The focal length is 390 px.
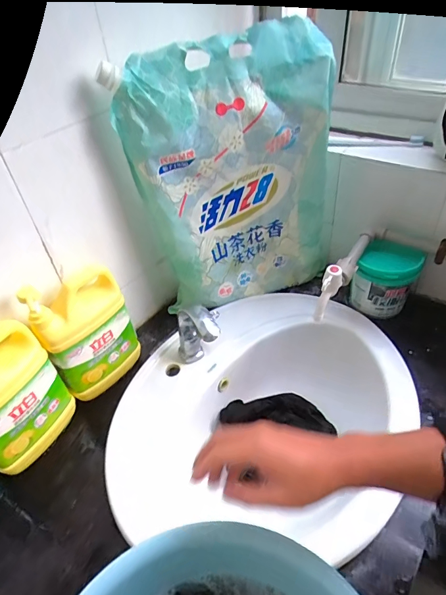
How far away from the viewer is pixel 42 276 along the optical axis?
0.62m

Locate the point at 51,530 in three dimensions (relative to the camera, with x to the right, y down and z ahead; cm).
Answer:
(-23.6, 32.0, 54.1)

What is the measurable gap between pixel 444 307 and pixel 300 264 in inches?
11.62

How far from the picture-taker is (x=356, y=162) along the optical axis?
747 millimetres

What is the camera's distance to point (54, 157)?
1.829ft

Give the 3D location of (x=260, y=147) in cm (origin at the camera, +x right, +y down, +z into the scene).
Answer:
(6.3, -25.5, 66.8)

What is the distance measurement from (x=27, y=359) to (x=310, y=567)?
438mm

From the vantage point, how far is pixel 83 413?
0.67 metres

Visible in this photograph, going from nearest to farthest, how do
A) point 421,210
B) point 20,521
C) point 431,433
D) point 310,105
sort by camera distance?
point 431,433
point 20,521
point 310,105
point 421,210

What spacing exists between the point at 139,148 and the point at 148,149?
13 mm

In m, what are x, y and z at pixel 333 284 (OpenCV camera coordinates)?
(0.185, -0.023, 0.655)

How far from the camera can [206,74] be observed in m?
0.58

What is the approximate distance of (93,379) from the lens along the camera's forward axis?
0.66 m

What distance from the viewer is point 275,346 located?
78.9 cm

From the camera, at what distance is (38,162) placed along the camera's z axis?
0.54 metres

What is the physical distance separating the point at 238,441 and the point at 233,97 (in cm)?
49.7

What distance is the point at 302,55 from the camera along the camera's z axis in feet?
1.98

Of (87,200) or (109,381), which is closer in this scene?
(87,200)

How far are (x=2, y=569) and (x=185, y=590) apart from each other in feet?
0.83

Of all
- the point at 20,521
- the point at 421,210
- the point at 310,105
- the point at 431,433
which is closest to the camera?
the point at 431,433

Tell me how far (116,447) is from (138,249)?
1.199 feet

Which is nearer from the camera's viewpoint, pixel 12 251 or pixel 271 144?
pixel 12 251

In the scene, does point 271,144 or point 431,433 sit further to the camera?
point 271,144
